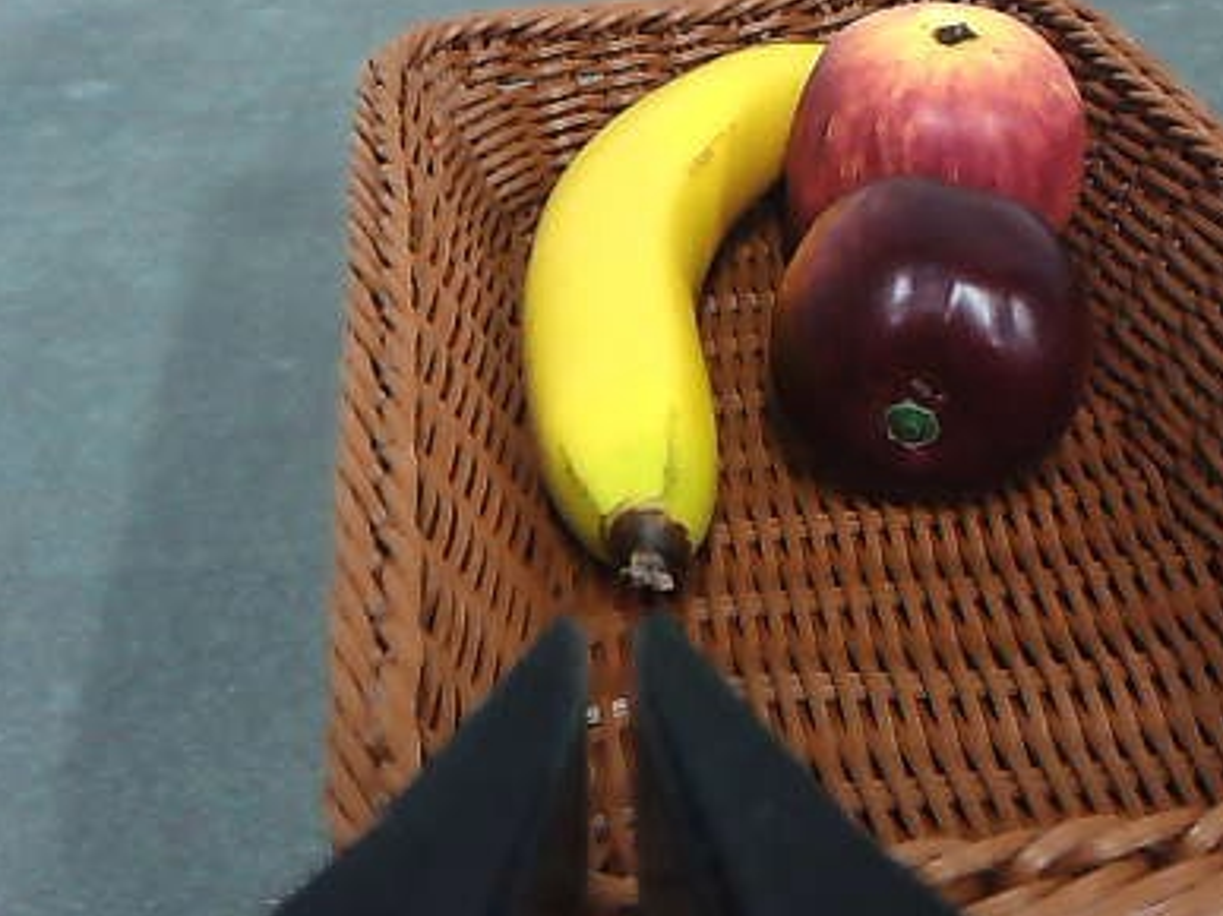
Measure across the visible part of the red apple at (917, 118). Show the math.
True size ≈ 6.5 cm
Edges: (796, 123), (1083, 113)
Size in the image = √((1083 - 796)² + (123 - 113)²) = 287 px
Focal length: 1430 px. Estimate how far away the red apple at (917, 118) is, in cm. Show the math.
Distance = focal length · true size / size in the image = 1430 · 6.5 / 287 = 32.4 cm
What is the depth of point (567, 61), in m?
0.394
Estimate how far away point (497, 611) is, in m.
0.239
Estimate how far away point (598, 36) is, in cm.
39.4
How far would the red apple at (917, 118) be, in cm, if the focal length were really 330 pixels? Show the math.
Distance = focal length · true size / size in the image = 330 · 6.5 / 287 = 7.5 cm
